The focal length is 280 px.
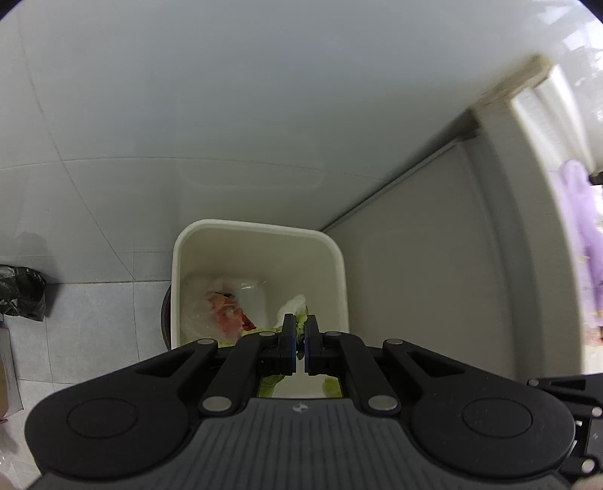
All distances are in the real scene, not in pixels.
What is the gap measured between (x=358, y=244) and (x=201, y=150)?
23.2cm

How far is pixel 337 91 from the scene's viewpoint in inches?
6.43

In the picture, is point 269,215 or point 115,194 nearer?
point 115,194

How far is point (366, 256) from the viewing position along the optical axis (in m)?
0.345

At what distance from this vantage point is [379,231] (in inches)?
12.73

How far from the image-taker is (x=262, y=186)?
28.0 cm

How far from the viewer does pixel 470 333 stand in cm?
20.8

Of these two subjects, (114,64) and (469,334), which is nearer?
(114,64)

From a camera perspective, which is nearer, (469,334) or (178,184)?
(469,334)

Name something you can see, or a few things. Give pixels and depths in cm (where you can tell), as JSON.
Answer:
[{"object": "cream bin", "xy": [260, 241], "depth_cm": 35.1}, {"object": "black bag", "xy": [20, 292]}, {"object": "tiled floor", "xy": [94, 320], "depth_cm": 54.5}]

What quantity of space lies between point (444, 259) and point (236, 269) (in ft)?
1.021

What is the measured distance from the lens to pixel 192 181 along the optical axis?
244 millimetres

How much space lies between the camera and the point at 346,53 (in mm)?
132

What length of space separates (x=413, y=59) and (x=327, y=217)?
0.879 ft

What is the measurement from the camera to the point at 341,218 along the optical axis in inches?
15.57

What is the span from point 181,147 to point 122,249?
0.906 ft

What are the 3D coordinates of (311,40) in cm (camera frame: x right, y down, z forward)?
(0.6, -11.9, 12.1)

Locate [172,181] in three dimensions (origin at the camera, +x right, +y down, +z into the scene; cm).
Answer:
(-12.1, -7.0, 23.6)
